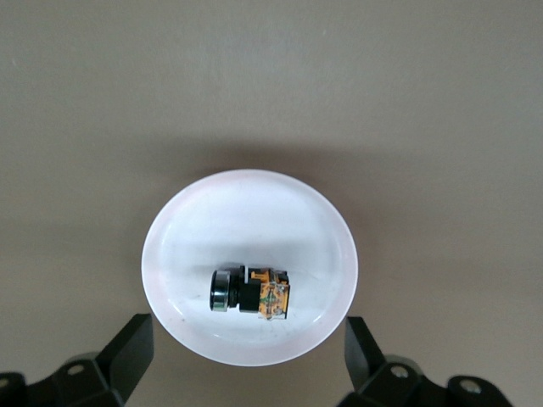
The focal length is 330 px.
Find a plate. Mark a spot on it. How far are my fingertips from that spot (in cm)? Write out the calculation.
Where the fingertips would meet: pixel (251, 324), depth ≈ 16.4 cm
Plate: pixel (251, 218), depth ≈ 28.6 cm
Ahead = object depth - fingertip depth = 28.6 - 16.4 = 12.2 cm
Right of the fingertips ≈ -0.8 cm
Down from the fingertips ≈ -4.8 cm
Distance = sqrt(ahead^2 + right^2 + down^2) = sqrt(12.2^2 + (-0.8)^2 + (-4.8)^2) = 13.1 cm
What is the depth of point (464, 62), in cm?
25.7
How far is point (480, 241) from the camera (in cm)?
29.6
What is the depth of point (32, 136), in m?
0.268
